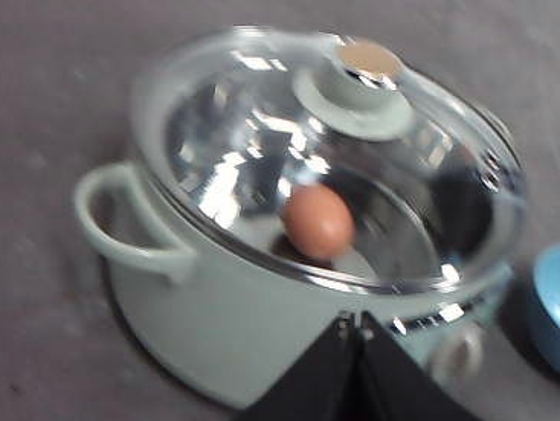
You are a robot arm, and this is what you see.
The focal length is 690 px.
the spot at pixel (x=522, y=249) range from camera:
23.0 in
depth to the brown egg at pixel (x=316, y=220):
17.1 in
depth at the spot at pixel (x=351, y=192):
19.9 in
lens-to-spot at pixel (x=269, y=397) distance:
3.8 in
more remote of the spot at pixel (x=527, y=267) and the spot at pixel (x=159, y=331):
the spot at pixel (x=527, y=267)
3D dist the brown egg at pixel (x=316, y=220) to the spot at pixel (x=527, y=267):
9.1 in
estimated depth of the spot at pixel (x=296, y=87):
15.4 in
